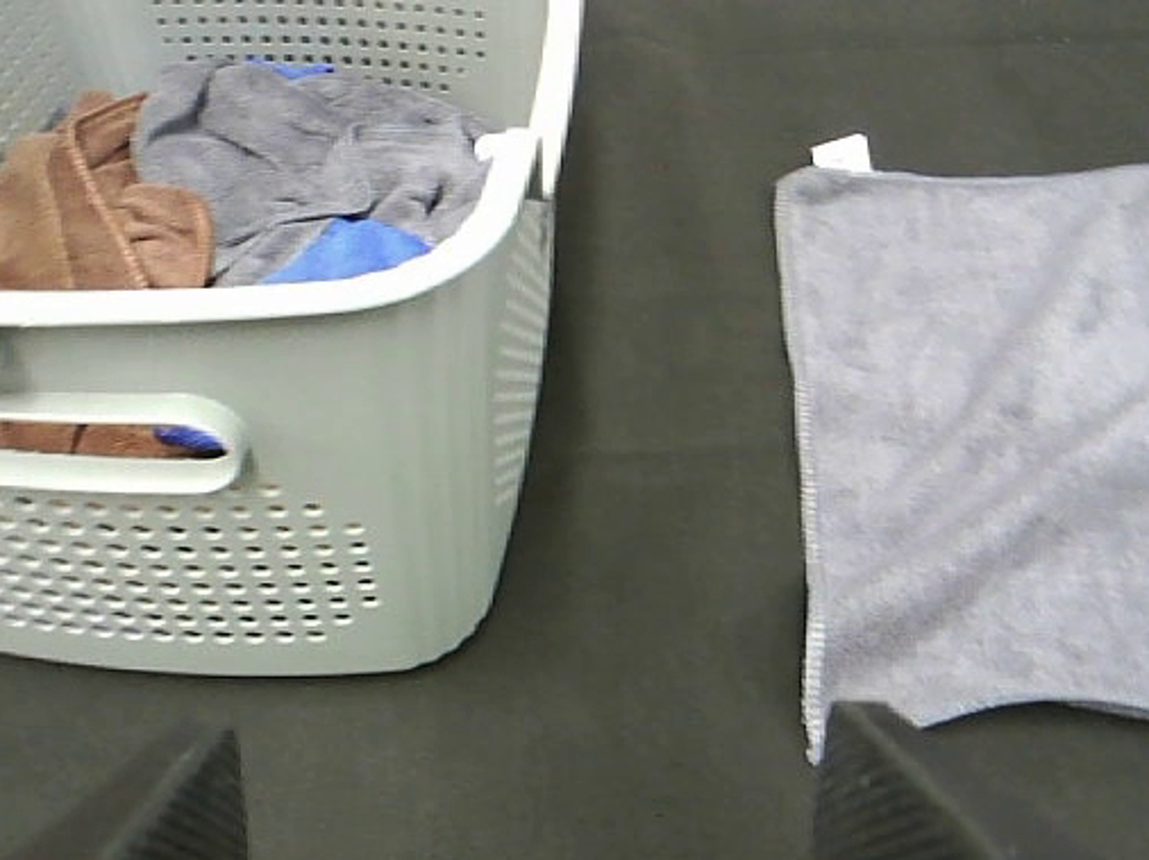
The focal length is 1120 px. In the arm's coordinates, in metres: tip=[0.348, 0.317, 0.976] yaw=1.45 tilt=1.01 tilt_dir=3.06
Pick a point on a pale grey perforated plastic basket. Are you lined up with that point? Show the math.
Pale grey perforated plastic basket: pixel (334, 545)
Spot straight below the gripper: below the image
Error right in the image ≈ -0.059 m
Error up in the image ≈ 0.139 m
Image right, in the arm's axes = (cos(yaw), sin(yaw)) = (cos(1.45), sin(1.45)) = (0.121, 0.993)
Image up, in the arm's axes = (-sin(yaw), cos(yaw)) = (-0.993, 0.121)
Move = error right × image right + error up × image up = -0.059 × (0.121, 0.993) + 0.139 × (-0.993, 0.121) = (-0.145, -0.042) m
Goal = tip + move = (0.348, 0.317) + (-0.145, -0.042) = (0.203, 0.275) m
Length of the move = √((-0.145)² + (-0.042)²) = 0.151 m
Lined up (within 0.02 m)? 0.151 ≥ 0.02, so no
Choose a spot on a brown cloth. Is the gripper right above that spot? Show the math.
Brown cloth: pixel (73, 221)
Spot straight below the gripper: below the image
Error right in the image ≈ -0.190 m
Error up in the image ≈ 0.324 m
Image right, in the arm's axes = (cos(yaw), sin(yaw)) = (cos(1.45), sin(1.45)) = (0.121, 0.993)
Image up, in the arm's axes = (-sin(yaw), cos(yaw)) = (-0.993, 0.121)
Move = error right × image right + error up × image up = -0.190 × (0.121, 0.993) + 0.324 × (-0.993, 0.121) = (-0.345, -0.149) m
Goal = tip + move = (0.348, 0.317) + (-0.345, -0.149) = (0.003, 0.168) m
Length of the move = √((-0.345)² + (-0.149)²) = 0.376 m
Lined up (within 0.02 m)? 0.376 ≥ 0.02, so no
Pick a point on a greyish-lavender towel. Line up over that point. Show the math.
Greyish-lavender towel: pixel (1020, 350)
Spot straight below the gripper: below the image
Error right in the image ≈ 0.213 m
Error up in the image ≈ 0.305 m
Image right, in the arm's axes = (cos(yaw), sin(yaw)) = (cos(1.45), sin(1.45)) = (0.121, 0.993)
Image up, in the arm's axes = (-sin(yaw), cos(yaw)) = (-0.993, 0.121)
Move = error right × image right + error up × image up = 0.213 × (0.121, 0.993) + 0.305 × (-0.993, 0.121) = (-0.277, 0.248) m
Goal = tip + move = (0.348, 0.317) + (-0.277, 0.248) = (0.071, 0.565) m
Length of the move = √((-0.277)² + 0.248²) = 0.372 m
Lined up before the move (within 0.02 m)? 0.372 ≥ 0.02, so no
